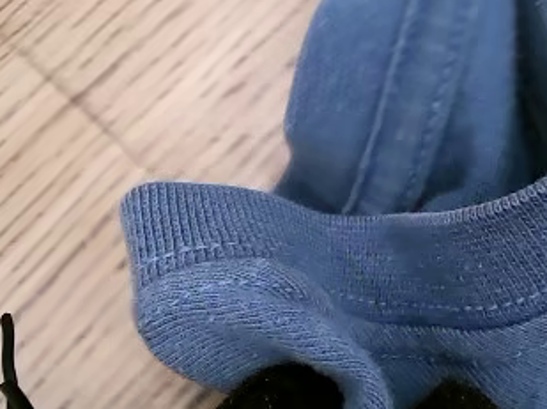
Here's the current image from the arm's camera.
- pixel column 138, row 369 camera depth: 4.2 inches.
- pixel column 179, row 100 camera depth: 4.4 inches.
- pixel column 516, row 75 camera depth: 3.9 inches.
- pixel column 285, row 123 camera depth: 4.3 inches.
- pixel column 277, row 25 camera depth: 4.4 inches.
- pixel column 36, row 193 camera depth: 4.4 inches.
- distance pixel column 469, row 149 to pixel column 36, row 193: 2.9 inches.
